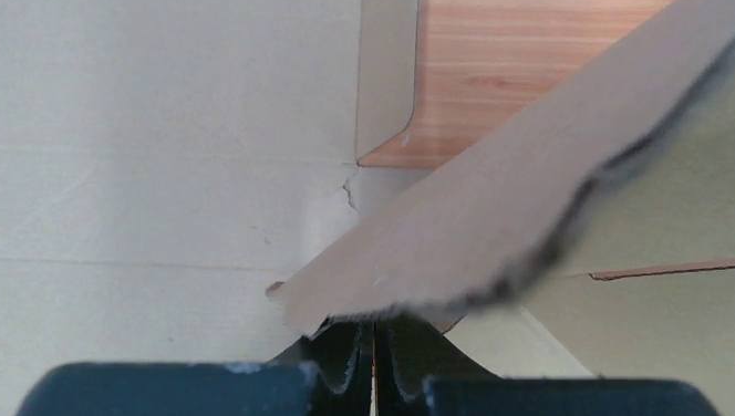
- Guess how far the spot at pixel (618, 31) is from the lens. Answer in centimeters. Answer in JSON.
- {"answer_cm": 27.1}
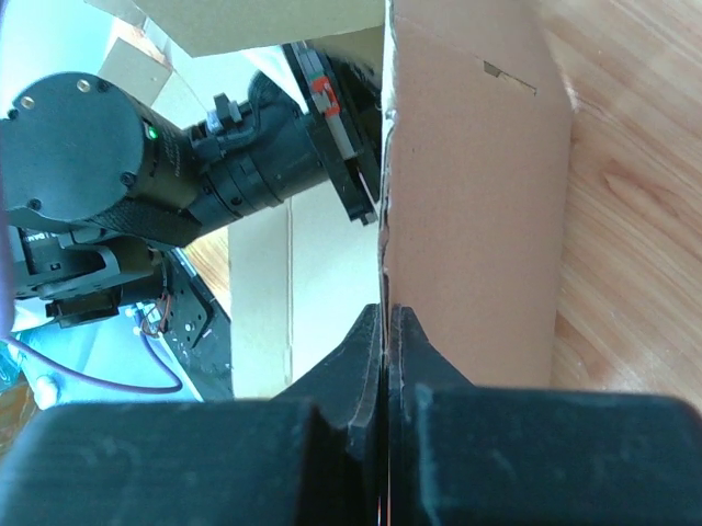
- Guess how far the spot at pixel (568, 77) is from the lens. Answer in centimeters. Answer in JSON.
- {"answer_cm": 27.8}
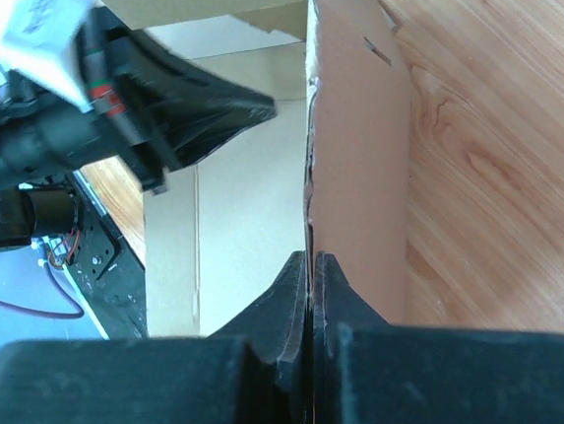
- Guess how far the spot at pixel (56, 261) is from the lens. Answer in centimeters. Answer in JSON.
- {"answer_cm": 61.0}
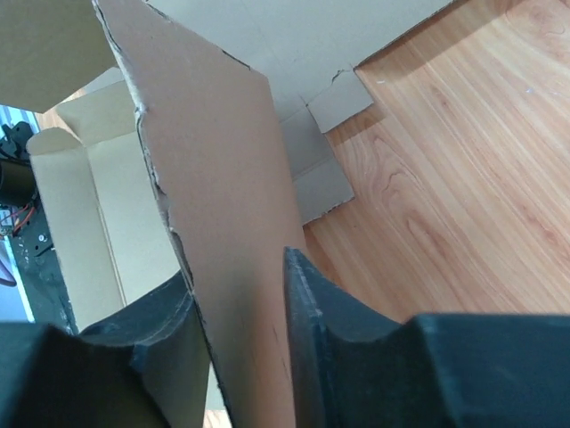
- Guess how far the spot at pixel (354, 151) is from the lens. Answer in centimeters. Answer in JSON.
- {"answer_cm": 39.1}
